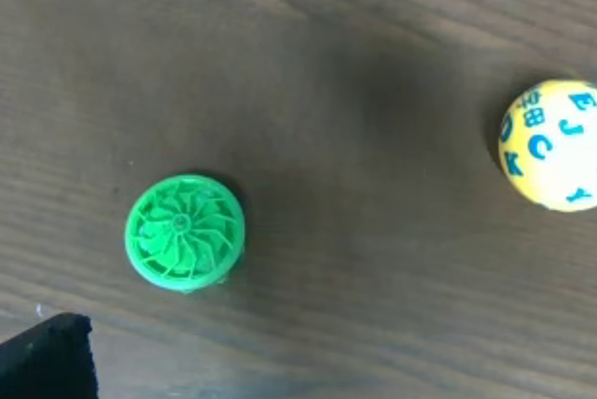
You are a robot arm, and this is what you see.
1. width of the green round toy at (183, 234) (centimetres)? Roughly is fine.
~5 centimetres
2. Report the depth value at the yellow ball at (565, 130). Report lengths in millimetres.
~284 millimetres
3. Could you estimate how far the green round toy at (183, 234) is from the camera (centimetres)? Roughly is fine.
~28 centimetres
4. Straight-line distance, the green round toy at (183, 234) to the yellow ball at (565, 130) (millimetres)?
~177 millimetres
